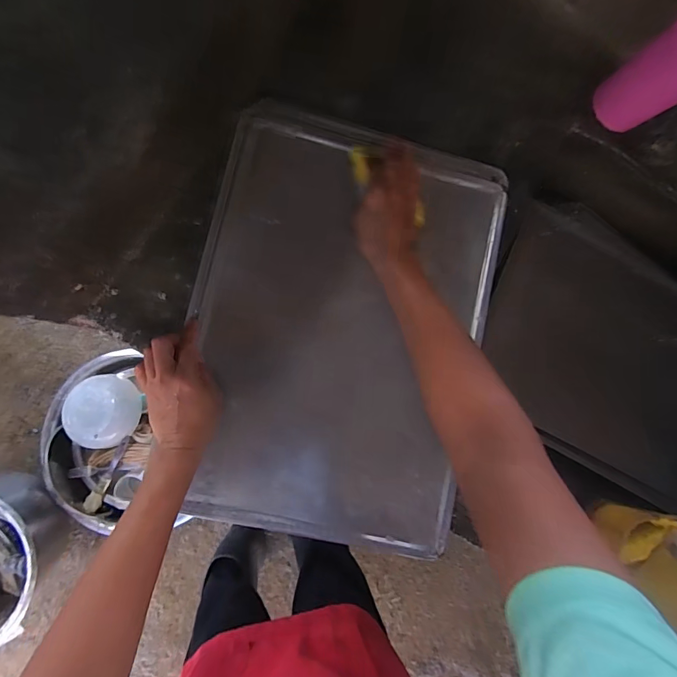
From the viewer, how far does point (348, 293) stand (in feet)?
1.501

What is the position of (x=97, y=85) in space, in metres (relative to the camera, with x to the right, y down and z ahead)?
(-0.159, -0.166, 0.248)

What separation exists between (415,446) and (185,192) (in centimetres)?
39.6

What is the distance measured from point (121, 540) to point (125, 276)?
25.8cm

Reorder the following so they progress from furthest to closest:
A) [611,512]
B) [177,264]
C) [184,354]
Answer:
[611,512] → [177,264] → [184,354]

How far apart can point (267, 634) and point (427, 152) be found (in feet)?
2.277

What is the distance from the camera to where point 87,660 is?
0.953 feet

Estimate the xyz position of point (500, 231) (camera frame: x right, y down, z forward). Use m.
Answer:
(0.201, -0.135, 0.504)

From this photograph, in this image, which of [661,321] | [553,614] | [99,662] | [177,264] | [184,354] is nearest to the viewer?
[553,614]

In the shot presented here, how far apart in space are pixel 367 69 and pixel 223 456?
49.1cm

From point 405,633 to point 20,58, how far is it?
59.21 inches

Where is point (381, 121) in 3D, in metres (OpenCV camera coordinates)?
(0.054, -0.278, 0.500)

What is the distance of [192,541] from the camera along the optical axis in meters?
1.138

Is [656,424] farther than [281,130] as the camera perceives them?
Yes

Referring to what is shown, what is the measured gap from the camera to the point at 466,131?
0.509 m

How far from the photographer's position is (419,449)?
1.552 ft

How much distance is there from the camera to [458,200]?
494mm

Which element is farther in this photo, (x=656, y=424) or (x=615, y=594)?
(x=656, y=424)

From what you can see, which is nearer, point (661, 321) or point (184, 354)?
point (184, 354)

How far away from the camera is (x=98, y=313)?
1.379ft

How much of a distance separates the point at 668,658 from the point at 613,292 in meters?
0.795

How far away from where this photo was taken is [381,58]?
0.477 m

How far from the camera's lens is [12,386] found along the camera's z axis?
3.563 feet
